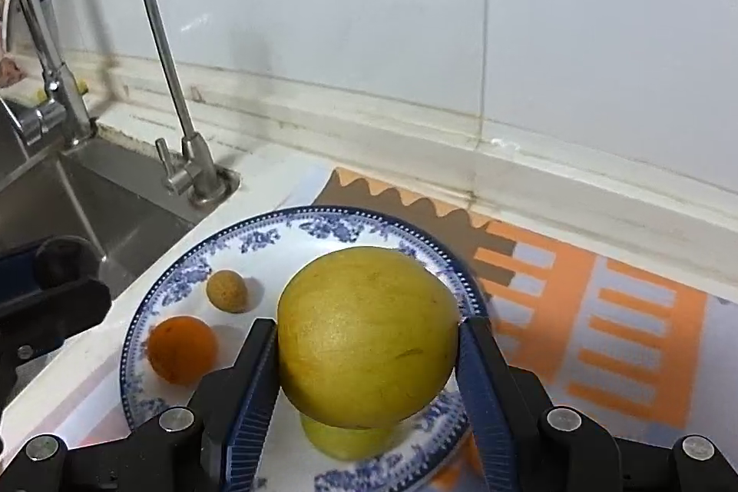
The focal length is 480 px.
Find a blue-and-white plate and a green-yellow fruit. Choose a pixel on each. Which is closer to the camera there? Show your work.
Blue-and-white plate: at (299, 486), depth ≈ 19.4 cm
Green-yellow fruit: at (368, 323), depth ≈ 10.2 cm
Compare the depths: 10.2 < 19.4
Closer: green-yellow fruit
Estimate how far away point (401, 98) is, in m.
0.361
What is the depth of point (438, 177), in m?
0.367
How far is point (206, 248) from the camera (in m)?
0.320
